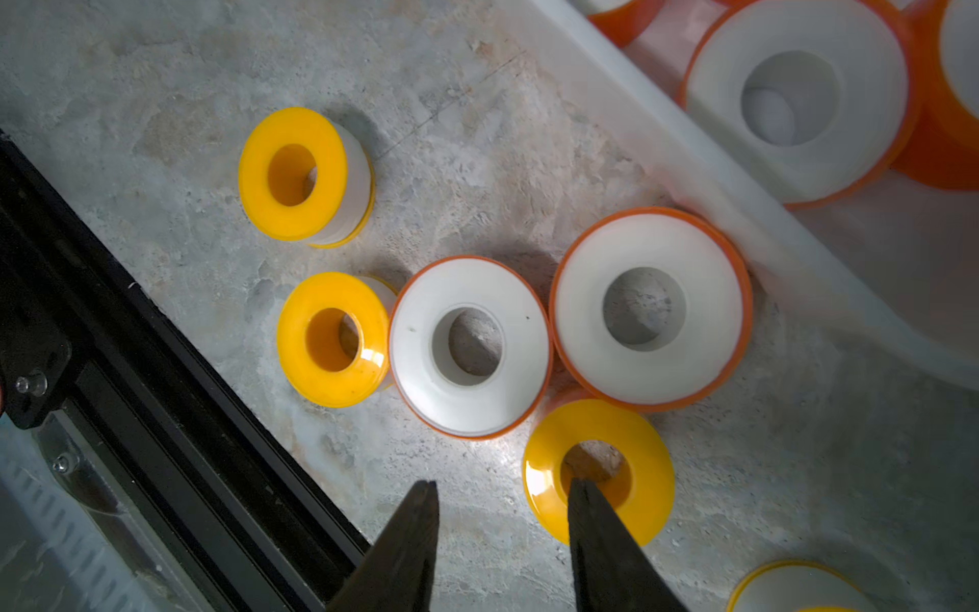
**If a hand at the photo's centre retreats from the yellow sealing tape roll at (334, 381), does it go left or right?
A. left B. right**
B.

**If every pixel's x were replaced by width minus x, which side would the yellow sealing tape roll land on, left or right?
A. left B. right**
B.

**Where would the white storage box at (868, 262) land, top or bottom, once the image is given a quarter-turn clockwise?
A. bottom B. top**
A.

